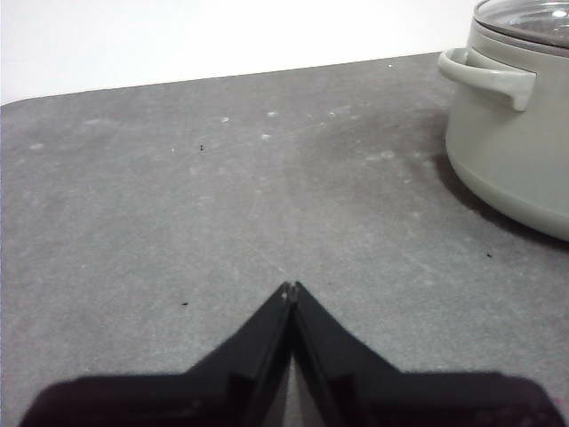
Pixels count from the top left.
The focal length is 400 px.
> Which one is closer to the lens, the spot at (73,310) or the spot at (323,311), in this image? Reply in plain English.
The spot at (323,311), I think.
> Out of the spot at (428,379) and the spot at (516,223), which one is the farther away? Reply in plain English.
The spot at (516,223) is the more distant one.
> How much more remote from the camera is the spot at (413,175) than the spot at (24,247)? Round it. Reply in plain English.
Something like 5 cm.
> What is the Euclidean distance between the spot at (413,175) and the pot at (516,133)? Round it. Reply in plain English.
roughly 13 cm
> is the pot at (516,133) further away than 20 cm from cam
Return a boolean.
True
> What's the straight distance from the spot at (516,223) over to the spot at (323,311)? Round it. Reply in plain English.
Straight line: 27 cm.
